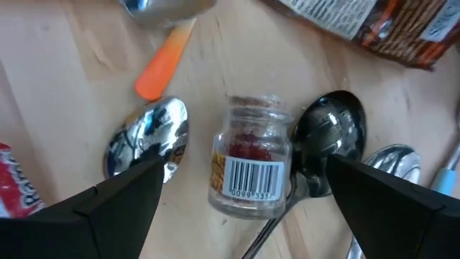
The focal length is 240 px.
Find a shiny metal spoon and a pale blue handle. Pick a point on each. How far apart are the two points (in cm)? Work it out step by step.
Shiny metal spoon: pixel (151, 136), depth ≈ 13.2 cm
Pale blue handle: pixel (444, 180), depth ≈ 14.6 cm
Gap in the image plane ≈ 18.2 cm
Depth gap = 14.6 − 13.2 = 1.4 cm
Distance = √(gap in the image plane² + depth gap²) = √(18.2² + 1.4²) = 18.3 cm
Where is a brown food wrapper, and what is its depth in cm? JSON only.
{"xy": [406, 29], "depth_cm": 12.0}
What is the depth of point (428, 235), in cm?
6.1
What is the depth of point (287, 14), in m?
0.138
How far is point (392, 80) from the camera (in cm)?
14.5
